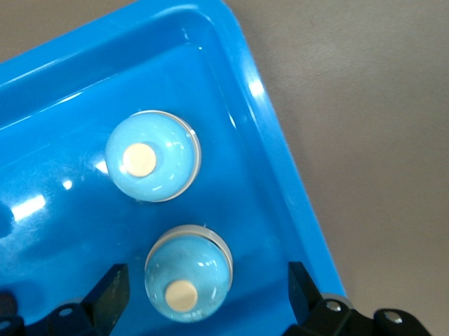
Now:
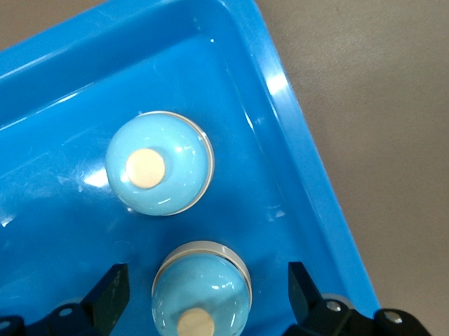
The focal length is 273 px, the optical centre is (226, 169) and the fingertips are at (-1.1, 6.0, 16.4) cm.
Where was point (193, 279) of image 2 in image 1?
[181, 256]
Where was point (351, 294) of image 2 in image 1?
[319, 280]
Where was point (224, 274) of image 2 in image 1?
[208, 253]
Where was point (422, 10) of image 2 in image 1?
[385, 24]
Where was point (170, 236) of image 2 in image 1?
[162, 220]
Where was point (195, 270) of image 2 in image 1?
[183, 249]
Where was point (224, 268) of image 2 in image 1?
[208, 248]
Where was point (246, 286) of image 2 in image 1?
[227, 264]
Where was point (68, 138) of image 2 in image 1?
[71, 132]
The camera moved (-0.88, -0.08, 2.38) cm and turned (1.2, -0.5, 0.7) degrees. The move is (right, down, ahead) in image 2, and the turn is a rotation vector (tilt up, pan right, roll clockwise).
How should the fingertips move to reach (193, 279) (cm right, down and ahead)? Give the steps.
Same point in image 1: (181, 256)
Lens distortion: small
Corrected for the turn = (181, 256) rotated by (-1.2, 0.5, -0.7) degrees = (184, 263)
Shift in y = 263 − 279 = -16 px
Pixels from centre = 263 − 169 = 94 px
Depth = (focal length × move down − pixels from centre × move ahead) ÷ shift = (273 × (-0.08) − 94 × 2.38) ÷ (-16) = (-21.84 − 223.72) ÷ (-16) = -245.56 ÷ (-16) = 15.3 cm
Right of the camera = (x − centre x) × depth ÷ focal length = (193 − 226) × 15.3 ÷ 273 = -1.8 cm
Down from the camera = (y − centre y) × depth ÷ focal length = (279 − 169) × 15.3 ÷ 273 = 6.2 cm
Offset = (right, down, depth) − fingertips = (-1.8, 6.2, 15.3) − (-1.1, 6.0, 16.4) = (-0.7, 0.2, -1.1) cm
Between the fingers? yes
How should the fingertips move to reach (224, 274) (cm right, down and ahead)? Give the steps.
Same point in image 1: (208, 253)
Lens distortion: small
Corrected for the turn = (208, 253) rotated by (-1.2, 0.5, -0.7) degrees = (211, 259)
Shift in y = 259 − 274 = -15 px
Pixels from centre = 259 − 169 = 90 px
Depth = (focal length × move down − pixels from centre × move ahead) ÷ shift = (273 × (-0.08) − 90 × 2.38) ÷ (-15) = (-21.84 − 214.2) ÷ (-15) = -236.04 ÷ (-15) = 15.7 cm
Right of the camera = (x − centre x) × depth ÷ focal length = (224 − 226) × 15.7 ÷ 273 = -0.1 cm
Down from the camera = (y − centre y) × depth ÷ focal length = (274 − 169) × 15.7 ÷ 273 = 6.0 cm
Offset = (right, down, depth) − fingertips = (-0.1, 6.0, 15.7) − (-1.1, 6.0, 16.4) = (1.0, 0.0, -0.7) cm
Between the fingers? yes
